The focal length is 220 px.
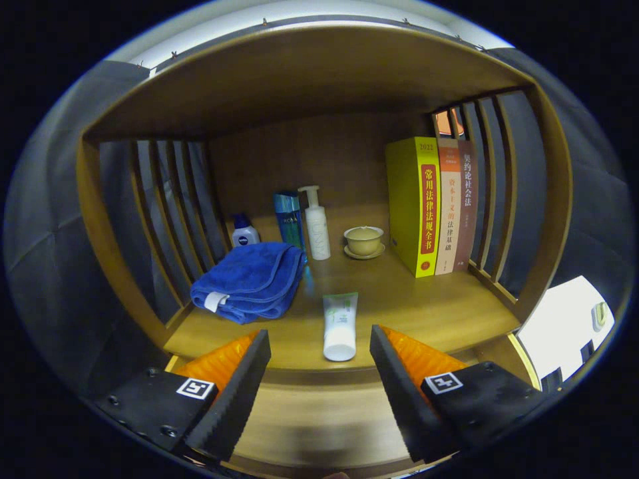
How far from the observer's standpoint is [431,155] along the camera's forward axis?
28.4cm

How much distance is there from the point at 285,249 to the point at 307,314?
13.2 centimetres

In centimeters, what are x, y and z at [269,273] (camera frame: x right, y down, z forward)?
(-7.9, 6.1, 33.5)

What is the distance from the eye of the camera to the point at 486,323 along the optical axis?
8.79 inches

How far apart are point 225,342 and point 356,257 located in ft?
1.067

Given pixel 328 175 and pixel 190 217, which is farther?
pixel 328 175

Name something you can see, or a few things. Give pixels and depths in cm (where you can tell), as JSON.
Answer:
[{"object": "saucer", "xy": [365, 255], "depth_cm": 46.4}, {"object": "white pump bottle", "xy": [317, 223], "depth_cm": 46.7}, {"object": "wooden table", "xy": [419, 307], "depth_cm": 29.5}, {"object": "small blue-capped bottle", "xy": [245, 231], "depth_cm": 48.1}, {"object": "folded blue towel", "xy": [249, 280], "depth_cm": 32.1}, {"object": "wooden panel", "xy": [313, 420]}]

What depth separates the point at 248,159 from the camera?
0.458m

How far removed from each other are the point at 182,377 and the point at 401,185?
1.408 ft

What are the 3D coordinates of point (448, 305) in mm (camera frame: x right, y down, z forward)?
(201, 115, 280)

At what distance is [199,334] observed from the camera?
27.9 cm

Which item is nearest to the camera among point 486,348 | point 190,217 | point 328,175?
point 486,348

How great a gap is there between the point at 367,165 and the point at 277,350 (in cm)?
44.4

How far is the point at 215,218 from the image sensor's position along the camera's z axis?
0.486 meters

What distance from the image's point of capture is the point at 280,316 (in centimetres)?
31.6

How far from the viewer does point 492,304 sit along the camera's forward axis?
0.832 ft

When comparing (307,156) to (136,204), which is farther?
(307,156)

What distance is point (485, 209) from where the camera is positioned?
0.935 ft
